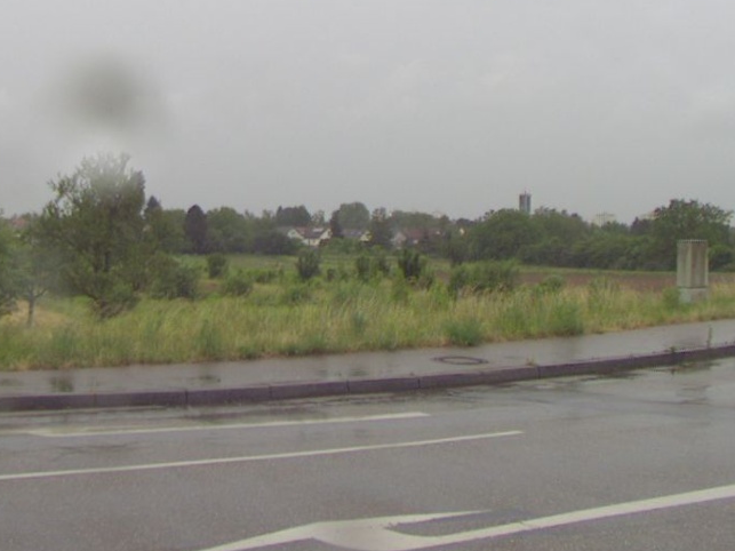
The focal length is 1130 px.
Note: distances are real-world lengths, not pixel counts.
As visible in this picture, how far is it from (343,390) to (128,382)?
244cm

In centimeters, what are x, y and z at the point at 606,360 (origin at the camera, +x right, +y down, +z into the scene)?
(306, 106, 1581)

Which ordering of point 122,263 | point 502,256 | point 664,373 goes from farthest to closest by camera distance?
point 502,256 → point 122,263 → point 664,373

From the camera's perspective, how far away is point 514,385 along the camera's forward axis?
14.2 m

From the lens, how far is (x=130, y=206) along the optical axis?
50501 mm

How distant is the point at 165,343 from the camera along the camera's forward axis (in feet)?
48.6

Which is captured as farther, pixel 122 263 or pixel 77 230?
pixel 122 263

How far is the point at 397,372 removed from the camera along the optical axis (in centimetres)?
1356

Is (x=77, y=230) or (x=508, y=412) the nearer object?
(x=508, y=412)

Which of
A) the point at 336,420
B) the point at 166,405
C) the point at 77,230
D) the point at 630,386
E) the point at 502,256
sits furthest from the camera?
the point at 502,256

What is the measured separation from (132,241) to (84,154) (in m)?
4.70

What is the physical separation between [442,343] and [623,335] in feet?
11.5

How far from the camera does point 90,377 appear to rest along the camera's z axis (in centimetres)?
1293

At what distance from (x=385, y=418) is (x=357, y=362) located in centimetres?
394

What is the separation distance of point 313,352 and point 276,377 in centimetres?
246

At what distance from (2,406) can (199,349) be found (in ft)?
12.2

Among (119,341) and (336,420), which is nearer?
(336,420)

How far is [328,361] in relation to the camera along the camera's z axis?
1461 cm

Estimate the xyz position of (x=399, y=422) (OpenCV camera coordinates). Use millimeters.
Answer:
(253, 1265, 10480)

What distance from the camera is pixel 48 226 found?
154 ft

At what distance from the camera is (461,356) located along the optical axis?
1514 centimetres

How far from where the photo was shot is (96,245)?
47.6m

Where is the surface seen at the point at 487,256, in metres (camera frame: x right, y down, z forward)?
(7.20, -1.16, 73.74)
